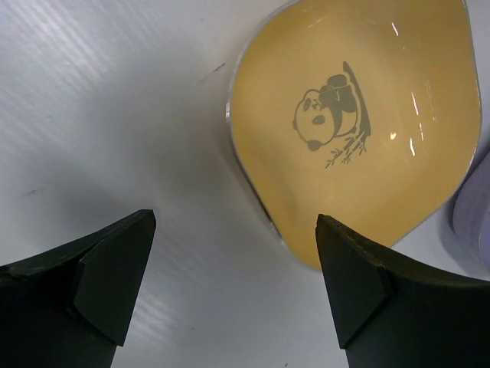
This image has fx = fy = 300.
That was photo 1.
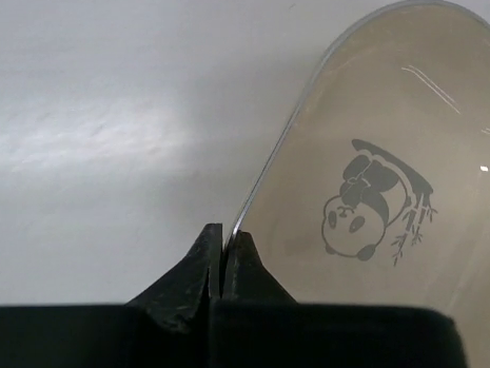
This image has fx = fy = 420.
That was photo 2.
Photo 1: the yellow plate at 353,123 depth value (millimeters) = 187
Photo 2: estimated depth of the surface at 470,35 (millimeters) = 202
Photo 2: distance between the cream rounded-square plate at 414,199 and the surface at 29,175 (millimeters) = 189
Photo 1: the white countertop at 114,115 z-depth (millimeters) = 140
